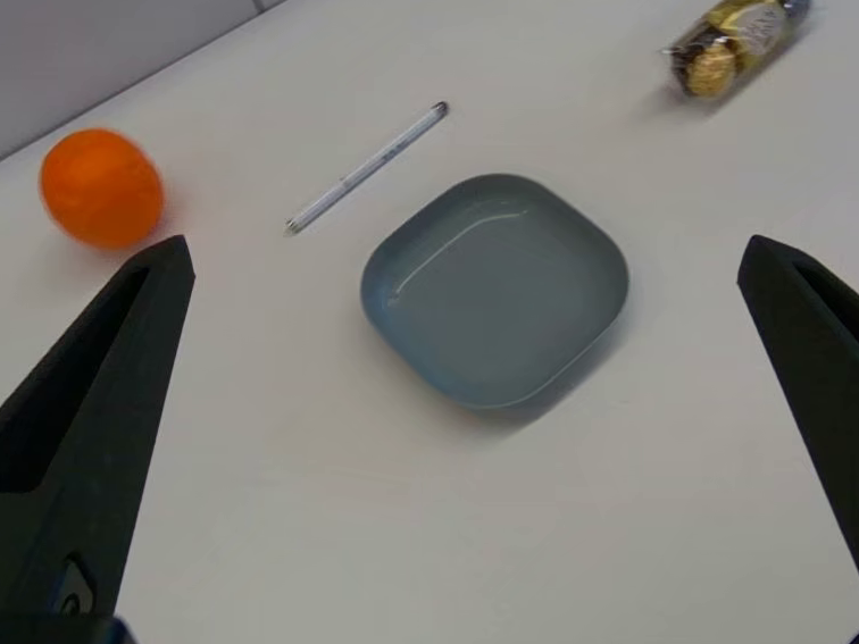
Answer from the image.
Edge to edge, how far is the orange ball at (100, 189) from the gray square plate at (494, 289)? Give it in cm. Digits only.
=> 15.1
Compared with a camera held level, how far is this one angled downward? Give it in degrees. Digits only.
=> 61
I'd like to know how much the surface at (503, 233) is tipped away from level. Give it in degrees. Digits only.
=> 4
